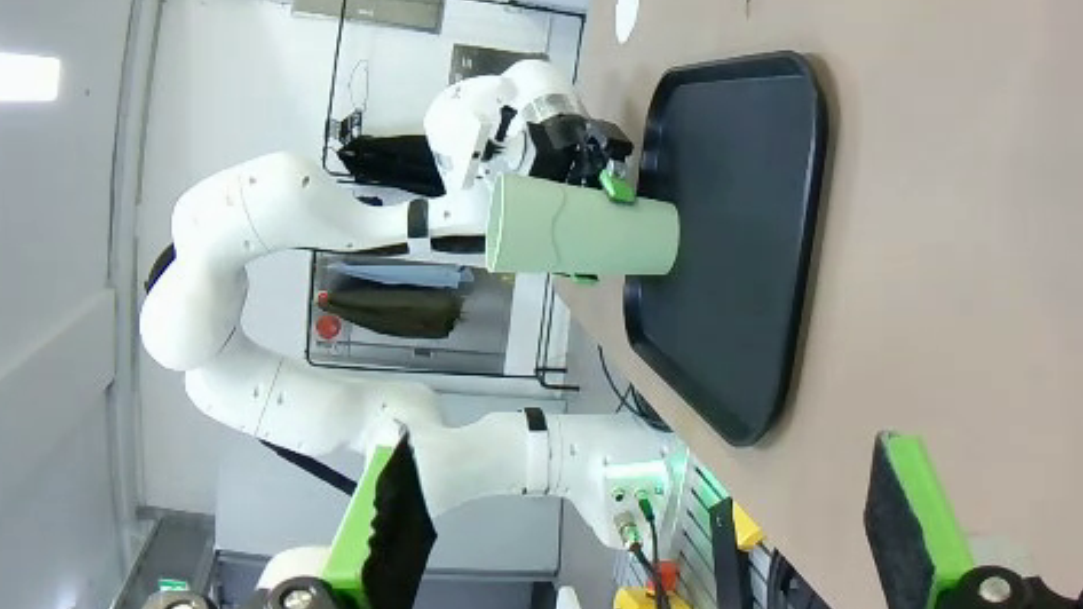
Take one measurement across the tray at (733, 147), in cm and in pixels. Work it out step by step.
Actual span ≈ 26.3 cm
Edge pixels: (701, 415), (745, 58)
Apparent span = √((745 − 701)² + (415 − 58)²) = 360 px
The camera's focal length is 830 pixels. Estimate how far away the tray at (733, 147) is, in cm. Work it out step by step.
Distance = focal length × actual span ÷ apparent span = 830 × 26.3 ÷ 360 = 60.6 cm
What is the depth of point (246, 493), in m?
3.927
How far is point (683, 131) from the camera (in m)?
0.726
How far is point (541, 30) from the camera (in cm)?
427.8
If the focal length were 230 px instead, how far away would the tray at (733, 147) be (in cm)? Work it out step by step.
Distance = focal length × actual span ÷ apparent span = 230 × 26.3 ÷ 360 = 16.8 cm
